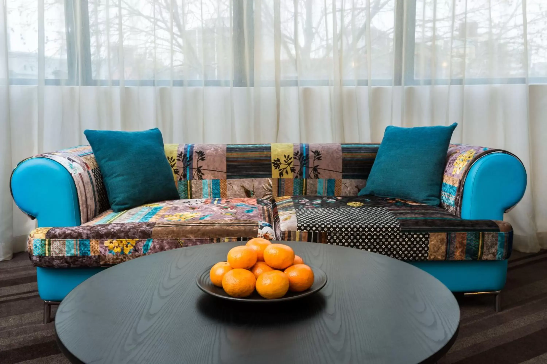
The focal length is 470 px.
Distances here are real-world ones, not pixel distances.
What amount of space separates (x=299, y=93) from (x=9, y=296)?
6.63ft

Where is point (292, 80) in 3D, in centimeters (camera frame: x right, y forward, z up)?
(13, 311, 68)

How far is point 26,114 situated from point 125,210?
1275 mm

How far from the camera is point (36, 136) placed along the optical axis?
3008mm

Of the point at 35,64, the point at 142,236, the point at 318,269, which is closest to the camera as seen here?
the point at 318,269

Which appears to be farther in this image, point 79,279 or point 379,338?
point 79,279

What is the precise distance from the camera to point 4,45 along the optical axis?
2.82 metres

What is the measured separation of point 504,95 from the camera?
3080mm

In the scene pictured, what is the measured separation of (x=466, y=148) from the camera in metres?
2.24

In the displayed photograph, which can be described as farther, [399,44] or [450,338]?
[399,44]

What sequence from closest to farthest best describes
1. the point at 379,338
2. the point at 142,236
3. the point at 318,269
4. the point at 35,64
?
the point at 379,338 → the point at 318,269 → the point at 142,236 → the point at 35,64

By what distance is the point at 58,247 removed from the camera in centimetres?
181

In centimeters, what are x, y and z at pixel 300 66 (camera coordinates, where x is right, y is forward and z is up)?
(18, 306, 76)

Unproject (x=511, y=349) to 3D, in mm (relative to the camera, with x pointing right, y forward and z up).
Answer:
(878, 1720, -617)

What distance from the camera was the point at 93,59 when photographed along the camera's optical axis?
298 cm

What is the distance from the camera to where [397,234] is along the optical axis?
6.25ft

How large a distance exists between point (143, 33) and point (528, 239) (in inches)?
111

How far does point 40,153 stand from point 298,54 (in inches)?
69.4

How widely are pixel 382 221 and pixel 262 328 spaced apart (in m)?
1.17

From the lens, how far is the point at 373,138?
126 inches

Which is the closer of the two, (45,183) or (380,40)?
(45,183)

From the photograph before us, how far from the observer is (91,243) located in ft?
5.94

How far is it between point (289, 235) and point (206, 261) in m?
0.67
